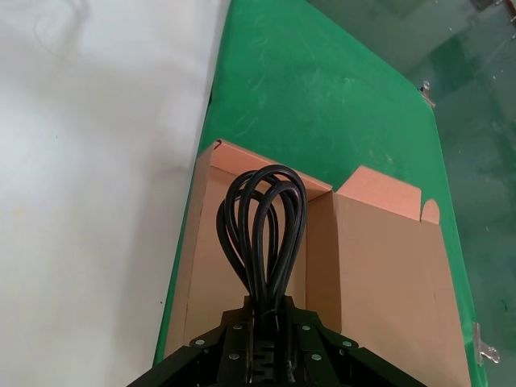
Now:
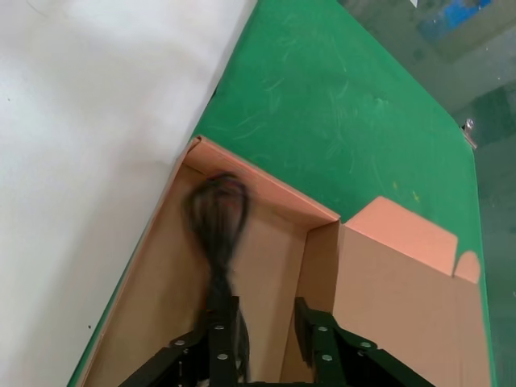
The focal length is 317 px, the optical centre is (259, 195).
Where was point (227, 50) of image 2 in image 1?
[212, 58]
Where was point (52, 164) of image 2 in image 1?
[102, 183]
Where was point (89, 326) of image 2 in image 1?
[161, 302]
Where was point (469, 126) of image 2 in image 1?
[426, 87]
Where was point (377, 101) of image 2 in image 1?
[345, 81]
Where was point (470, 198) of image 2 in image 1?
[434, 152]
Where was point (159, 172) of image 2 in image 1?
[182, 174]
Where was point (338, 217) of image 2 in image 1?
[330, 187]
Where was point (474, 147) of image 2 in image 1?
[433, 105]
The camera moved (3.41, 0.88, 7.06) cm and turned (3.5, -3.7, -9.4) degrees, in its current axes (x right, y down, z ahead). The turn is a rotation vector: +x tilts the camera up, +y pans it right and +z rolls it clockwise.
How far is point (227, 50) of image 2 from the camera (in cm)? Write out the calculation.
Match in image 1: (212, 58)
Lens distortion: small
Without the rotation = (212, 58) rotated by (-3.5, 3.7, 9.4) degrees = (254, 77)
Shift in x = 254 − 227 = 27 px
Pixels from centre = 254 − 259 = -5 px
Depth = (focal length × move right − pixels from centre × move ahead) / shift = (317 × 3.41 − (-5) × 7.06) / 27 = (1080.97 − (-35.3)) / 27 = 1116.27 / 27 = 41.3 cm
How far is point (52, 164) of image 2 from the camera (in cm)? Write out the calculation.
Match in image 1: (102, 183)
Lens distortion: small
Without the rotation = (102, 183) rotated by (-3.5, 3.7, 9.4) degrees = (129, 179)
Shift in x = 129 − 52 = 77 px
Pixels from centre = 129 − 259 = -130 px
Depth = (focal length × move right − pixels from centre × move ahead) / shift = (317 × 3.41 − (-130) × 7.06) / 77 = (1080.97 − (-917.8)) / 77 = 1998.77 / 77 = 26.0 cm
